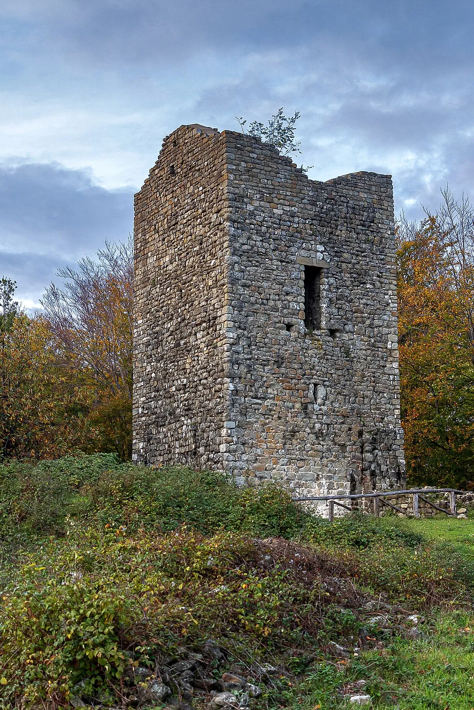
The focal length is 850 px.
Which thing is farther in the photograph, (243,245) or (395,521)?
(243,245)

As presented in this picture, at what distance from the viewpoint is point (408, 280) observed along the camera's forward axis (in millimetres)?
31170

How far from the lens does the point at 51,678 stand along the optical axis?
19.8 feet

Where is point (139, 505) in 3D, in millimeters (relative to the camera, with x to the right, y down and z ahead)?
(-1286, 1996, 11176)

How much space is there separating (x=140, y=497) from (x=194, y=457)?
6224mm

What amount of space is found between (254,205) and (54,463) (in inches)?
282

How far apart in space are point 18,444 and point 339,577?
49.7 feet

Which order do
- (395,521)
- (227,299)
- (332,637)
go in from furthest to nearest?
1. (227,299)
2. (395,521)
3. (332,637)

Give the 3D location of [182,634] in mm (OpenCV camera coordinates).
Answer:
(-433, 2220, 6630)

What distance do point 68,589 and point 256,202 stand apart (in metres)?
12.4

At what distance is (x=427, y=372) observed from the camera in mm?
27785

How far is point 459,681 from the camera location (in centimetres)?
694

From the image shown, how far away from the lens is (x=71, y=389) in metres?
25.3

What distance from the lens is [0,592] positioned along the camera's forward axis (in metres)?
7.69

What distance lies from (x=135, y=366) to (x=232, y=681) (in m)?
14.8

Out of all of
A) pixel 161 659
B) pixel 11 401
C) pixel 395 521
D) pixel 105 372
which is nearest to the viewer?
pixel 161 659

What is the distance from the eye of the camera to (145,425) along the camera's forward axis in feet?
66.1

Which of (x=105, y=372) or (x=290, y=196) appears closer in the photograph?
(x=290, y=196)

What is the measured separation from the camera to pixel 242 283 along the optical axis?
685 inches

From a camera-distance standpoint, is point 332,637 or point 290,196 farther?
point 290,196

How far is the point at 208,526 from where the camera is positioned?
11442 millimetres

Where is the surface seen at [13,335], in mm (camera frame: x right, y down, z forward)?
(-6452, -530, 25184)

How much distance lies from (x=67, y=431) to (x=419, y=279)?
14385mm
